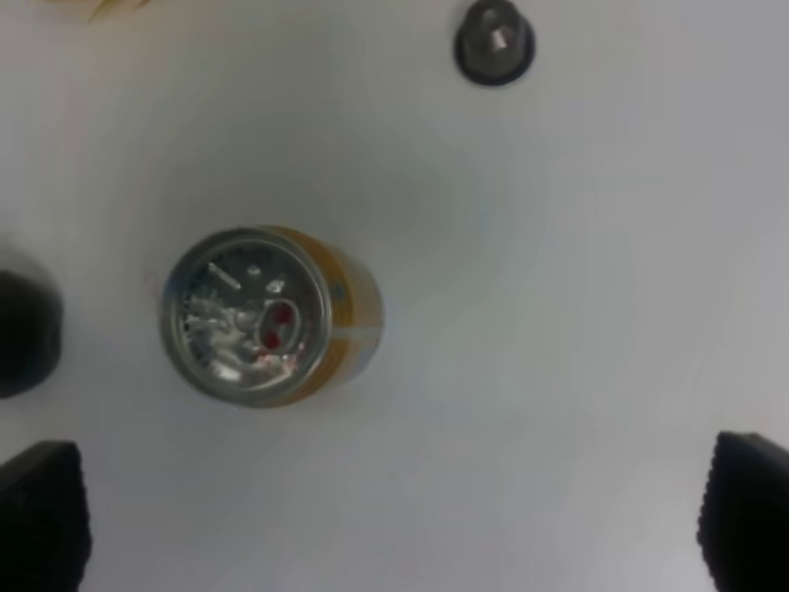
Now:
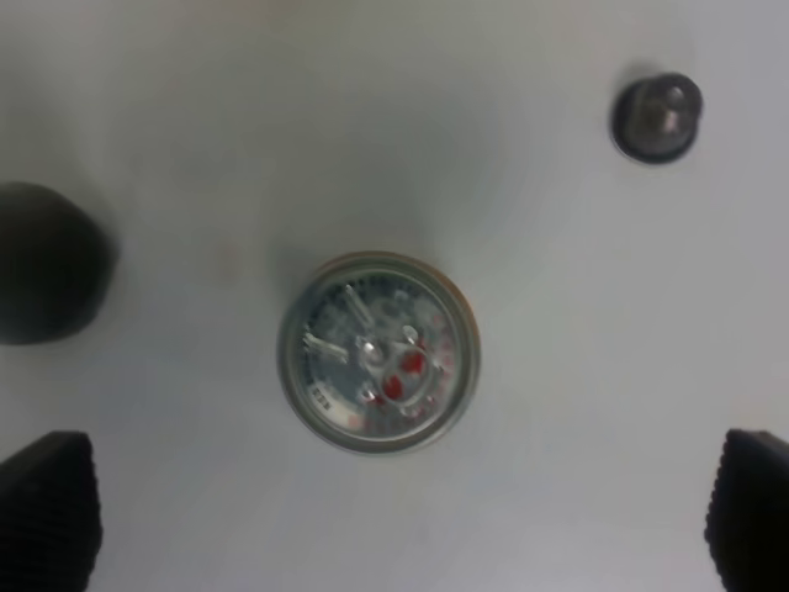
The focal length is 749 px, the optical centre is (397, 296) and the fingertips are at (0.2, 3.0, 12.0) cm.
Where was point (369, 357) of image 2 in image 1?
[244, 319]
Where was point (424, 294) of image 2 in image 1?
[275, 251]
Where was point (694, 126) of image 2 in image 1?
[528, 39]
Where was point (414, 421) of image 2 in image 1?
[295, 364]
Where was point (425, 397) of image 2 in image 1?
[299, 341]
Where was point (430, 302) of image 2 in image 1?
[282, 257]
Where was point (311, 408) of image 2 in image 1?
[205, 377]
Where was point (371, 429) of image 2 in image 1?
[260, 381]
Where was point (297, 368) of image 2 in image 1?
[184, 345]
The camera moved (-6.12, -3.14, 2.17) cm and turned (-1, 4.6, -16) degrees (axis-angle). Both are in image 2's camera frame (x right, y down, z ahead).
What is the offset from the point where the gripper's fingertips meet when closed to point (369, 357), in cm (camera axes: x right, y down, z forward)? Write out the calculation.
Match in image 1: (244, 319)
Lens distortion: small
With the camera's turn undone = (244, 319) rotated by (1, -4.6, 16) degrees = (182, 254)
Parallax in x = 182 - 369 = -187 px
Pixels from centre = 182 - 397 = -215 px
Depth = (focal length · move right - pixels from centre · move ahead) / parallax = (749 · (-6.12) - (-215) · 2.17) / (-187) = (-4583.88 - (-466.55)) / (-187) = -4117.33 / (-187) = 22.0 cm
Right of the camera = (x - centre x) · depth / focal length = (369 - 397) · 22.0 / 749 = -0.8 cm
Down from the camera = (y - centre y) · depth / focal length = (357 - 296) · 22.0 / 749 = 1.8 cm
Offset = (right, down, depth) - fingertips = (-0.8, 1.8, 22.0) - (0.2, 3.0, 12.0) = (-1.0, -1.2, 10.0) cm
Would closing now pinch that exact spot? no
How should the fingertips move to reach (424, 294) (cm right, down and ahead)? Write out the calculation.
Match in image 1: (275, 251)
Lens distortion: small
With the camera's turn undone = (275, 251) rotated by (1, -4.6, 16) degrees = (232, 196)
Parallax in x = 232 - 424 = -192 px
Pixels from centre = 232 - 397 = -165 px
Depth = (focal length · move right - pixels from centre · move ahead) / parallax = (749 · (-6.12) - (-165) · 2.17) / (-192) = (-4583.88 - (-358.05)) / (-192) = -4225.83 / (-192) = 22.0 cm
Right of the camera = (x - centre x) · depth / focal length = (424 - 397) · 22.0 / 749 = 0.8 cm
Down from the camera = (y - centre y) · depth / focal length = (294 - 296) · 22.0 / 749 = -0.1 cm
Offset = (right, down, depth) - fingertips = (0.8, -0.1, 22.0) - (0.2, 3.0, 12.0) = (0.6, -3.1, 10.0) cm
Would closing now pinch that exact spot? no
